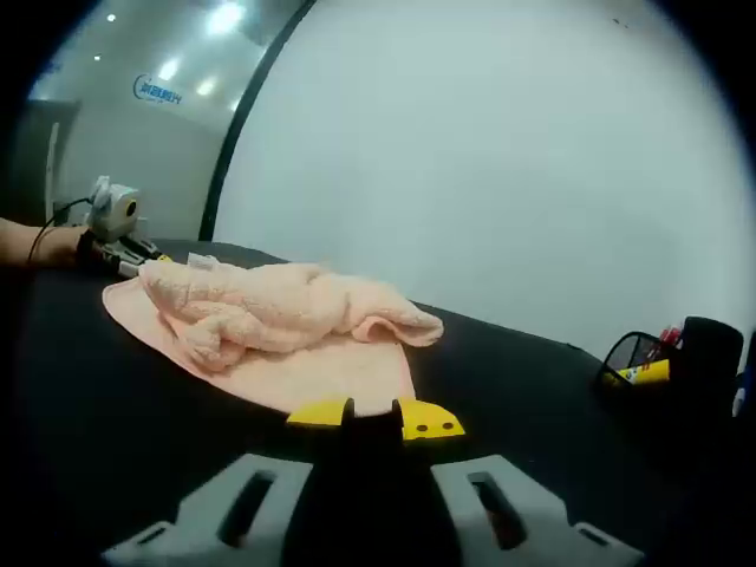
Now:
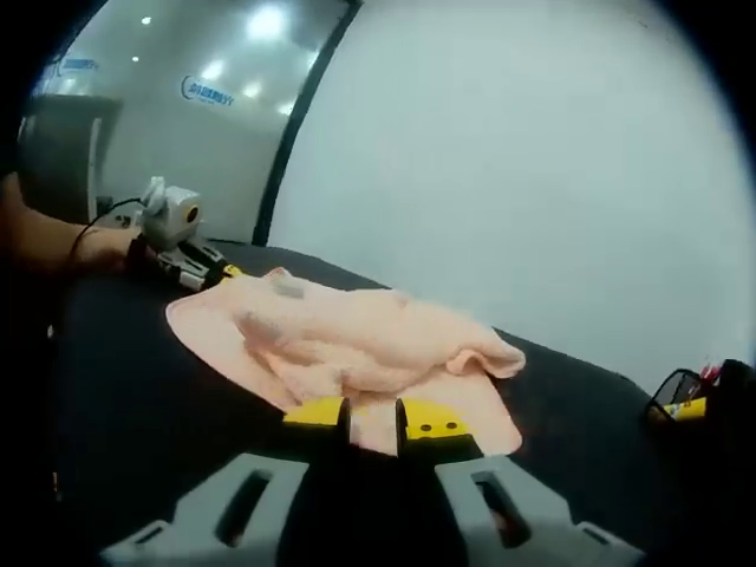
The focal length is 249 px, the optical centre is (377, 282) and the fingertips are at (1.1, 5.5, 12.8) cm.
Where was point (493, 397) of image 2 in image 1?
[397, 362]
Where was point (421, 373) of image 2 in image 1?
[316, 337]
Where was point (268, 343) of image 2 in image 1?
[170, 308]
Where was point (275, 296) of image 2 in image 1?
[186, 269]
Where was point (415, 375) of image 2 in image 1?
[308, 338]
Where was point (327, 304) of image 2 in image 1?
[229, 274]
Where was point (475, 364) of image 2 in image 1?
[384, 331]
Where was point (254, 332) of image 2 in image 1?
[160, 300]
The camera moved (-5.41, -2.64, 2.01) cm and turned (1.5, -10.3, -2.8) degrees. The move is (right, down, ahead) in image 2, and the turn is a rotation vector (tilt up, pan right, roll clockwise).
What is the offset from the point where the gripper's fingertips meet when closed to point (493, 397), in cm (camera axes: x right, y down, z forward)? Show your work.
Match in image 1: (397, 362)
Lens distortion: too large to triangulate
Depth: about 20.5 cm
Right of the camera: about 11.3 cm
Down from the camera: about 11.2 cm
Offset = (right, down, depth) - fingertips = (11.3, 11.2, 20.5) - (1.1, 5.5, 12.8) = (10.2, 5.7, 7.7) cm
If I closed now, would that point be between the fingertips? no
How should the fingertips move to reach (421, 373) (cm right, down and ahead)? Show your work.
Match in image 1: (316, 337)
Lens distortion: too large to triangulate
Depth: about 20.7 cm
Right of the camera: about 3.9 cm
Down from the camera: about 8.1 cm
Offset = (right, down, depth) - fingertips = (3.9, 8.1, 20.7) - (1.1, 5.5, 12.8) = (2.8, 2.6, 7.9) cm
If I closed now, would that point be between the fingertips? no
